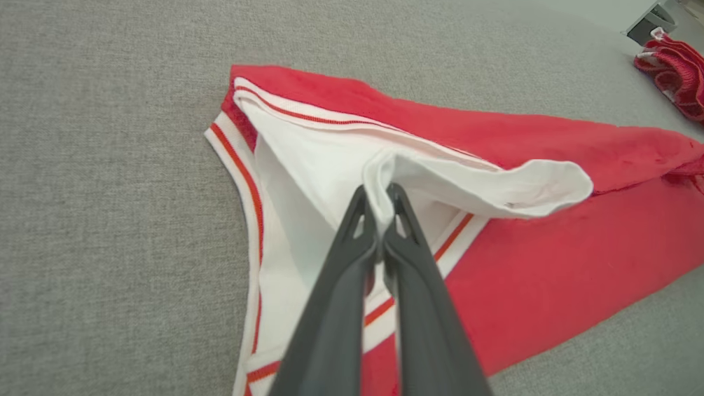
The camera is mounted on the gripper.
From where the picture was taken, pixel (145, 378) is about 130 mm away.
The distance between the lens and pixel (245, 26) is 222 mm.
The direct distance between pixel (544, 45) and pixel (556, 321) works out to 309 mm.
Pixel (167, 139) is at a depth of 170 mm.
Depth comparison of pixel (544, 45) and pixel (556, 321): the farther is pixel (544, 45).
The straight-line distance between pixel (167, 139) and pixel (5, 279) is 82 mm.
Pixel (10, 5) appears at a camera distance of 179 mm.
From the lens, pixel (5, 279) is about 128 mm away.
